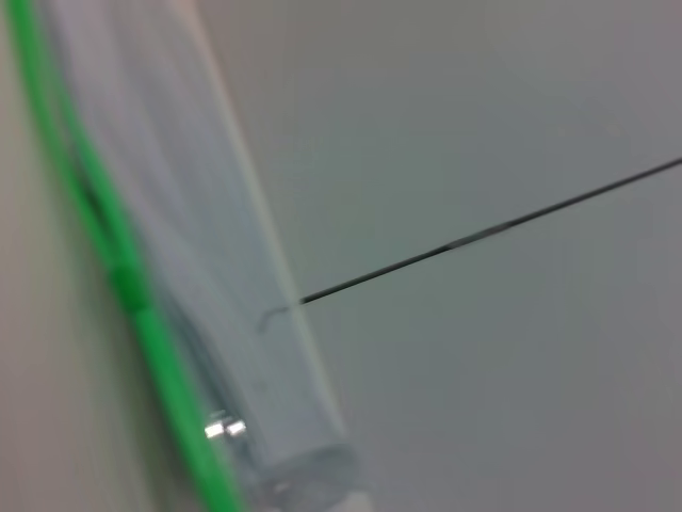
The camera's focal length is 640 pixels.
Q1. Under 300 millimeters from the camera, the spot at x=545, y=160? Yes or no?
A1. no

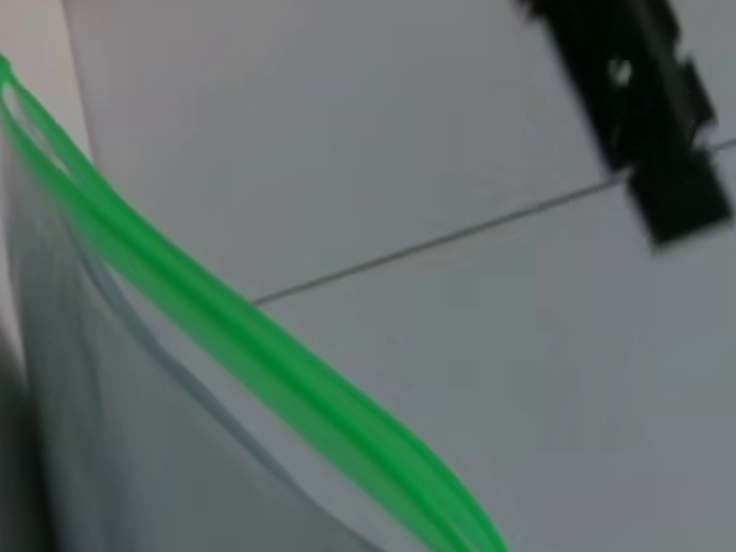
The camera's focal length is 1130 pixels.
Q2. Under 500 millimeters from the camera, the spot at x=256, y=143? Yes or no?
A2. no

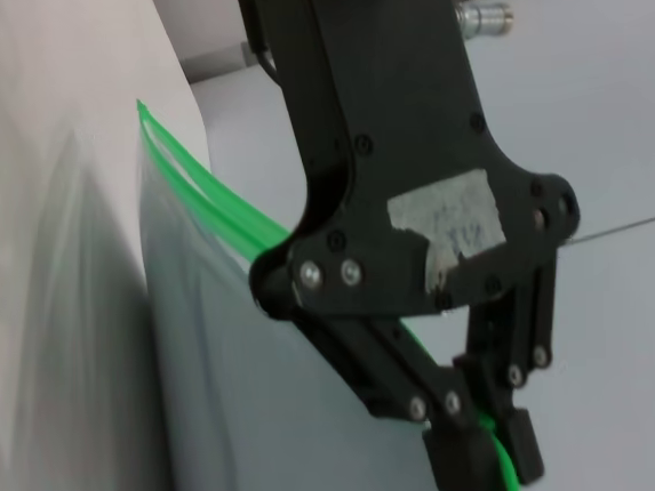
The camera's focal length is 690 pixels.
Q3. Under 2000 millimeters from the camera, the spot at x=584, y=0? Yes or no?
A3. yes

